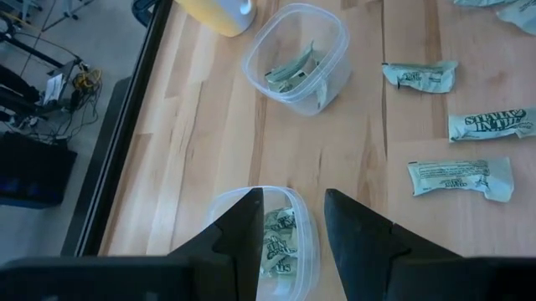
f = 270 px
Q: Please say whether the pale green-and-white paper wrapper located at (430, 79) lies to the right of the robot's hand. Reply YES or NO.
A: YES
Q: How far must I translate sideways so my jaws align with the green-and-white packet located at (482, 176)? Measure in centimetres.
A: right: 12.6 centimeters
Q: In the approach direction, what's the distance between the fingertips and the green-and-white packet located at (482, 176)? Measure in centimetres.
A: 6.1 centimeters
Q: Guess how far the pale green-and-white paper wrapper located at (430, 79) is from the lens. Measure in centimetres.
A: 20.9 centimeters
Q: End effector frame, image vertical: up or down toward the pale green-and-white paper wrapper located at (430, 79)?
A: up
